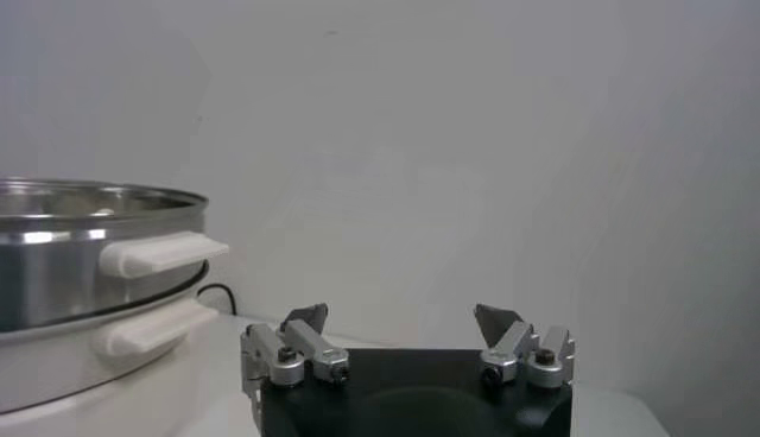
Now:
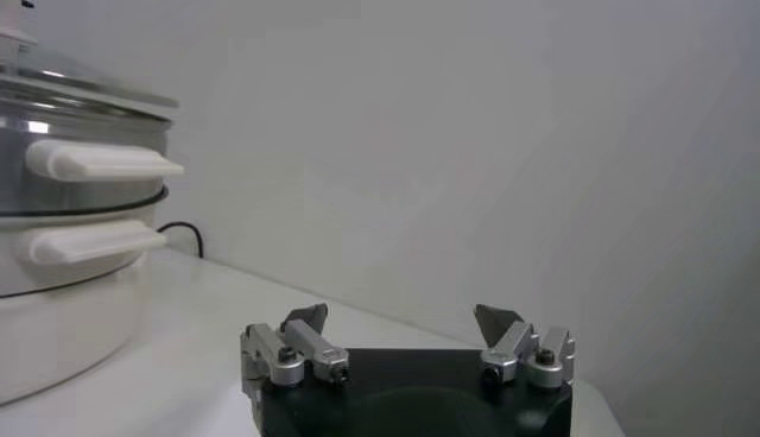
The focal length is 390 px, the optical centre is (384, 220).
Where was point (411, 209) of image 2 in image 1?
[432, 244]
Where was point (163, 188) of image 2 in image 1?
[204, 263]
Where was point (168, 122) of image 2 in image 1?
[203, 202]
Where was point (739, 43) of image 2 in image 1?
[722, 53]
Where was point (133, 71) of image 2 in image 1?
[153, 147]
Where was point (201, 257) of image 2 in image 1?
[235, 314]
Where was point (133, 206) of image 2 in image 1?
[184, 286]
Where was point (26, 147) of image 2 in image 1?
[98, 255]
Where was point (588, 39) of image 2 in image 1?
[579, 66]
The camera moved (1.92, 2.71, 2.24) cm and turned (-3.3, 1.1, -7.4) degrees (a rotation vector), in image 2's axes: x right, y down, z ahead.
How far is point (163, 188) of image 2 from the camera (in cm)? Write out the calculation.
Same point in image 1: (204, 263)
Lens distortion: small
With the camera's turn undone = (204, 263) rotated by (3.3, -1.1, 7.4) degrees = (193, 217)
Parallax in x = 193 − 163 = 30 px
Pixels from centre = 193 − 384 = -191 px
Depth = (focal length × move right − pixels from centre × move ahead) ÷ parallax = (390 × 1.92 − (-191) × 2.24) ÷ 30 = (748.8 − (-427.84)) ÷ 30 = 1176.64 ÷ 30 = 39.2 cm
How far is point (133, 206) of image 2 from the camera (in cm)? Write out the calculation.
Same point in image 1: (184, 286)
Lens distortion: small
With the camera's turn undone = (184, 286) rotated by (3.3, -1.1, 7.4) degrees = (170, 237)
Parallax in x = 170 − 133 = 37 px
Pixels from centre = 170 − 384 = -214 px
Depth = (focal length × move right − pixels from centre × move ahead) ÷ parallax = (390 × 1.92 − (-214) × 2.24) ÷ 37 = (748.8 − (-479.36)) ÷ 37 = 1228.16 ÷ 37 = 33.2 cm
